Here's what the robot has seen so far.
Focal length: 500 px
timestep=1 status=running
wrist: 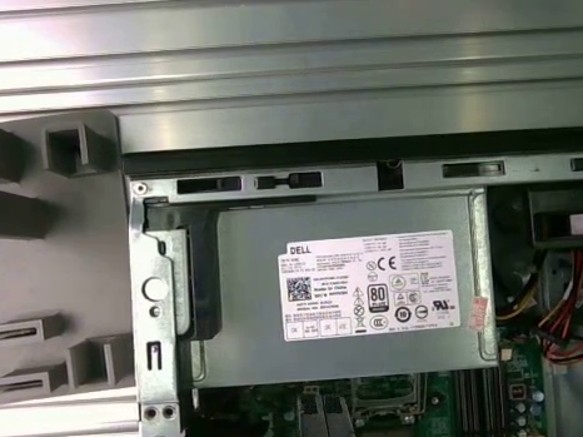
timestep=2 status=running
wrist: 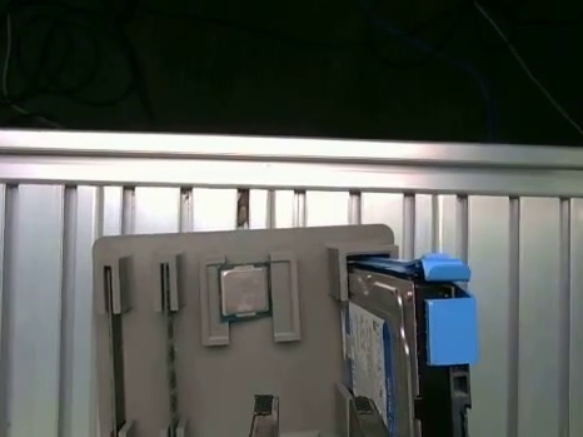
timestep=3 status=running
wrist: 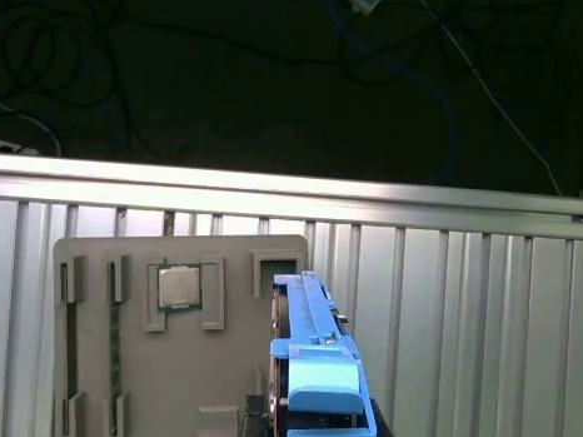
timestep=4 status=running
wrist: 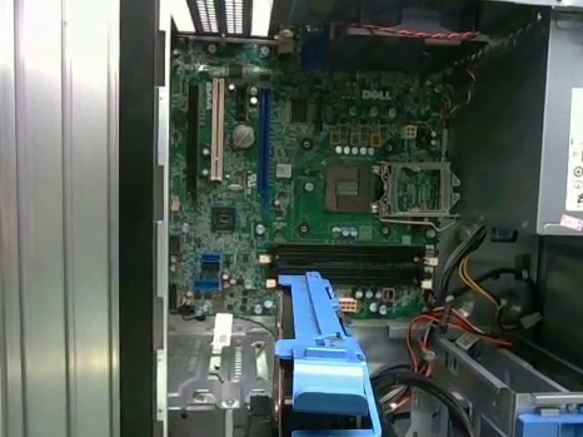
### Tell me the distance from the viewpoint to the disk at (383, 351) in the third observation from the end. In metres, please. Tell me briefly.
I'd say 0.238 m.

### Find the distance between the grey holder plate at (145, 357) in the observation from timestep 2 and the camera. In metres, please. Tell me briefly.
Approximately 0.332 m.

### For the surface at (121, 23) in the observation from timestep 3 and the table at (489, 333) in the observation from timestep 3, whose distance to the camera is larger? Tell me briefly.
Farther: the surface at (121, 23) in the observation from timestep 3

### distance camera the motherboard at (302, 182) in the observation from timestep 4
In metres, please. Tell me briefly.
Approximately 0.442 m.

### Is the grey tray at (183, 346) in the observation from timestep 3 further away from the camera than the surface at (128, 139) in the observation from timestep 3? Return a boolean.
false

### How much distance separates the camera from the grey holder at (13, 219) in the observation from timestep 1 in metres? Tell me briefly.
Somewhere near 0.323 m.

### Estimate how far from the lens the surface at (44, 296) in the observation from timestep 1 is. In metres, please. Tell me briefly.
Estimated at 0.362 m.

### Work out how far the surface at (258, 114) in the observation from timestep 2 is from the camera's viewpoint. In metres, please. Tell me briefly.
The camera is 1.212 m from the surface at (258, 114) in the observation from timestep 2.

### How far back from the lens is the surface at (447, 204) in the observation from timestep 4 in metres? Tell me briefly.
It's 0.432 m away.

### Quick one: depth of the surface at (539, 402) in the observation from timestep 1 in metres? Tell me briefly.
The surface at (539, 402) in the observation from timestep 1 sits about 0.349 m away.

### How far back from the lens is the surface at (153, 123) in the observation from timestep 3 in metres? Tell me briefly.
The depth is 1.254 m.

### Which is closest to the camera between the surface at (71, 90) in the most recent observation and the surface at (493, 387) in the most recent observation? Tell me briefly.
Pretty sure it's the surface at (493, 387) in the most recent observation.

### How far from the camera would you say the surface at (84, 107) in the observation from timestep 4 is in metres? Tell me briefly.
The camera is 0.438 m from the surface at (84, 107) in the observation from timestep 4.

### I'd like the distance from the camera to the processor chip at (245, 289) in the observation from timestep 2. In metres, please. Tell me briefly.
The depth is 0.331 m.

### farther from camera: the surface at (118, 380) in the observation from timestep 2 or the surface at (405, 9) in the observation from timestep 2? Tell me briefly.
The surface at (405, 9) in the observation from timestep 2 is the farther one.

